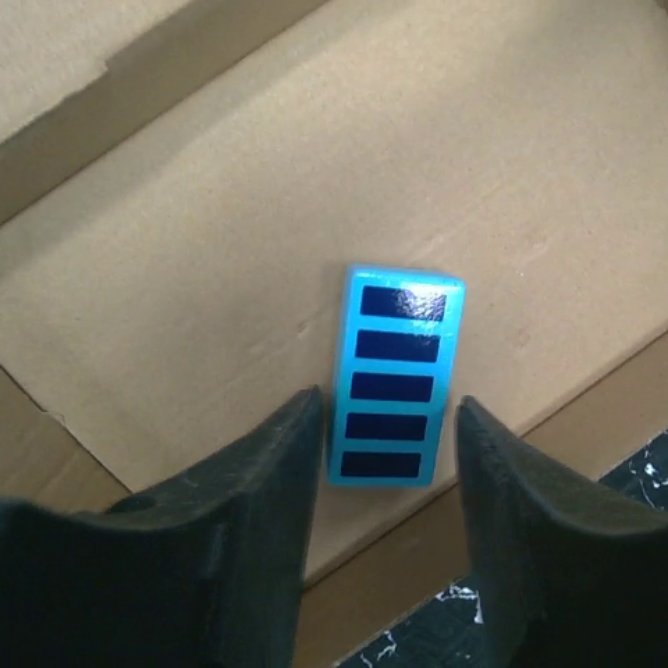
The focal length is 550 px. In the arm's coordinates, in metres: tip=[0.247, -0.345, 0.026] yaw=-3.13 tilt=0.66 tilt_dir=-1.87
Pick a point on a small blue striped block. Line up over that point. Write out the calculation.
Small blue striped block: at (400, 313)
Going straight down, the gripper lands at: (385, 407)
Error right in the picture ~ 0.001 m
Error up in the picture ~ 0.028 m
Picture right, in the arm's axes = (cos(yaw), sin(yaw)) = (cos(-3.13), sin(-3.13)) = (-1.000, -0.012)
Picture up, in the arm's axes = (-sin(yaw), cos(yaw)) = (0.012, -1.000)
Move = error right * picture right + error up * picture up = 0.001 * (-1.000, -0.012) + 0.028 * (0.012, -1.000) = (-0.001, -0.028) m
New position = tip + move = (0.247, -0.345) + (-0.001, -0.028) = (0.246, -0.373) m
Distance to move = sqrt((-0.001)**2 + (-0.028)**2) = 0.028 m
Lined up before moving (within 0.02 m)? 0.028 >= 0.02, so no
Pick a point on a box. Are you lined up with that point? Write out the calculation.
Box: at (523, 146)
Going straight down, the gripper lands at: (385, 407)
Error right in the picture ~ 0.039 m
Error up in the picture ~ 0.069 m
Picture right, in the arm's axes = (cos(yaw), sin(yaw)) = (cos(-3.13), sin(-3.13)) = (-1.000, -0.012)
Picture up, in the arm's axes = (-sin(yaw), cos(yaw)) = (0.012, -1.000)
Move = error right * picture right + error up * picture up = 0.039 * (-1.000, -0.012) + 0.069 * (0.012, -1.000) = (-0.038, -0.069) m
New position = tip + move = (0.247, -0.345) + (-0.038, -0.069) = (0.209, -0.414) m
Distance to move = sqrt((-0.038)**2 + (-0.069)**2) = 0.079 m
Lined up (within 0.02 m)? 0.079 >= 0.02, so no
